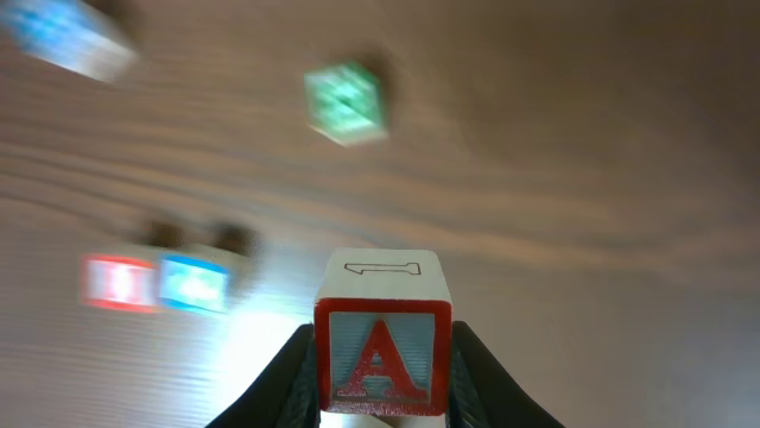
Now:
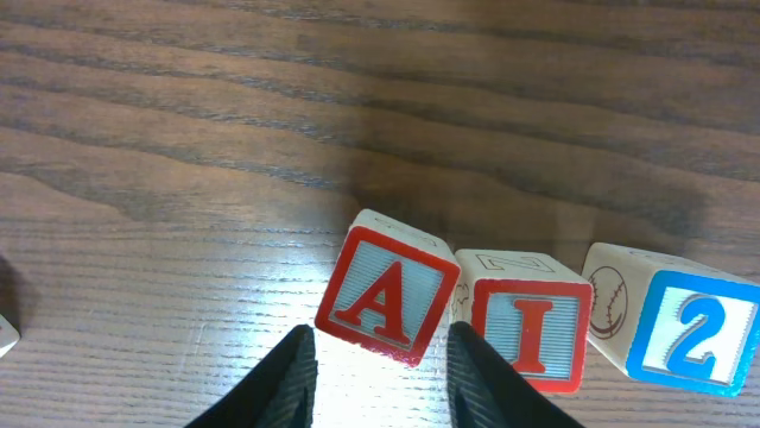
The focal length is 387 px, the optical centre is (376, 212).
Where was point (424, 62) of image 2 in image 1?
[121, 157]
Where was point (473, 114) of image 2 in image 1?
[144, 183]
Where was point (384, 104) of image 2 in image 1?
[103, 177]
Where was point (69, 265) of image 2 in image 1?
out of view
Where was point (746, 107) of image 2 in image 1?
[272, 184]
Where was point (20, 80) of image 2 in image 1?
out of view
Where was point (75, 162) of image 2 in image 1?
out of view
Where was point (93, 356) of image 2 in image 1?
out of view
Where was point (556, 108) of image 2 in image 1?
[183, 182]
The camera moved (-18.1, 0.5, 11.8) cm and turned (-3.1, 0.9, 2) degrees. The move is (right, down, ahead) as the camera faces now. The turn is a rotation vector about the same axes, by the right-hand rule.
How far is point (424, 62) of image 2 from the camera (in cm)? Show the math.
Match in image 1: (121, 157)
Lens distortion: small
With the camera's turn undone = (121, 157) rotated by (3.1, -0.9, -2) degrees = (108, 144)
Shift in x = 108 - 424 = -316 px
Pixels from centre = 108 - 376 = -268 px
Depth = (focal length * move right - pixels from centre * move ahead) / shift = (387 * (-18.1) - (-268) * 11.8) / (-316) = (-7004.7 - (-3162.4)) / (-316) = -3842.3 / (-316) = 12.2 cm
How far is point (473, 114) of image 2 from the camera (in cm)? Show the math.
Match in image 1: (144, 183)
Lens distortion: small
With the camera's turn undone = (144, 183) rotated by (3.1, -0.9, -2) degrees = (133, 170)
Shift in x = 133 - 473 = -340 px
Pixels from centre = 133 - 376 = -243 px
Depth = (focal length * move right - pixels from centre * move ahead) / shift = (387 * (-18.1) - (-243) * 11.8) / (-340) = (-7004.7 - (-2867.4)) / (-340) = -4137.3 / (-340) = 12.2 cm
